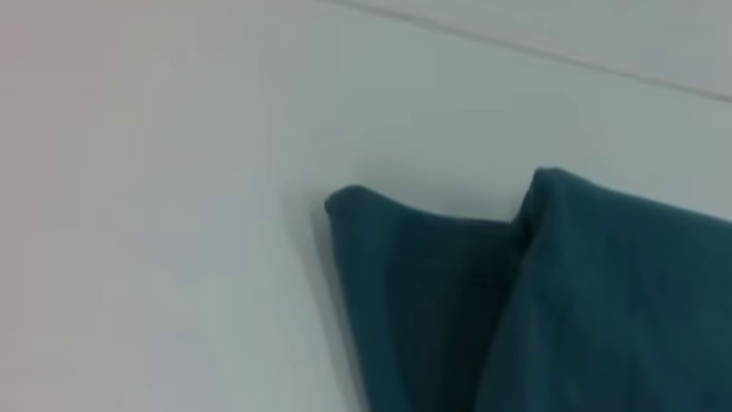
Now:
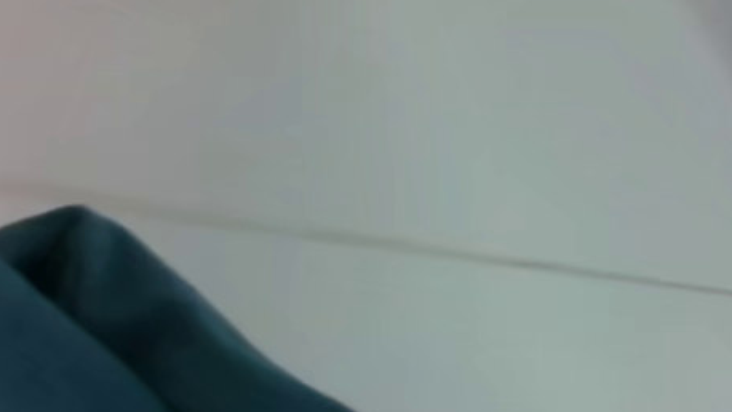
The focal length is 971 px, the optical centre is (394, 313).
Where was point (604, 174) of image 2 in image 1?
out of view
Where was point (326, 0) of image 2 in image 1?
out of view
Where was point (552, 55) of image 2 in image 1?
out of view
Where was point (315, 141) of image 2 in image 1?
out of view
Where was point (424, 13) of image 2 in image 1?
out of view
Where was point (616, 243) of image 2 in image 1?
out of view
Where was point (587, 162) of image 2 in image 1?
out of view
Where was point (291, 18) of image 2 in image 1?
out of view
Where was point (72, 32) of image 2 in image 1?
out of view
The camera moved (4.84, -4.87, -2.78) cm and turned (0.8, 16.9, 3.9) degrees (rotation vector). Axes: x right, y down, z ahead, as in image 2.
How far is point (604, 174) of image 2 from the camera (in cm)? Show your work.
Same point in image 1: out of view, so can't triangulate
Depth: about 68.6 cm
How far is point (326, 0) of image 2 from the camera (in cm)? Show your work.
Same point in image 1: out of view, so can't triangulate
Depth: about 58.8 cm
